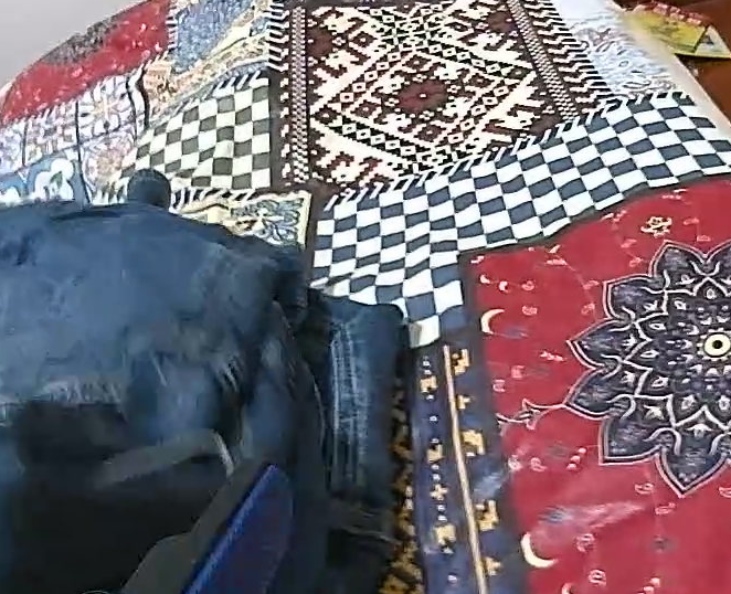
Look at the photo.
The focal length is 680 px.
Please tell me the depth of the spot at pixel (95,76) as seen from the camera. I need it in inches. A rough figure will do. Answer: ~26 inches
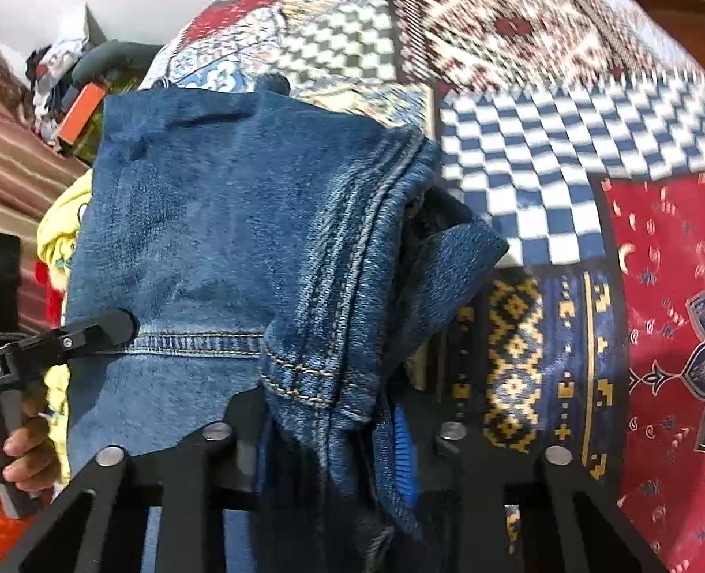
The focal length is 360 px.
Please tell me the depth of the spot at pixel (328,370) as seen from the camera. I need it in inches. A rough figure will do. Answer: ~3 inches
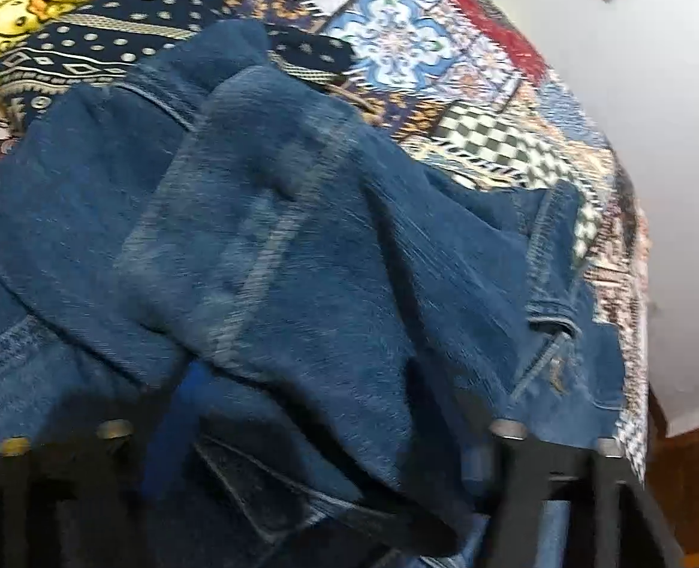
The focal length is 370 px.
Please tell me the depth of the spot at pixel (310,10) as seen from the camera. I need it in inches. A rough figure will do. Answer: ~13 inches
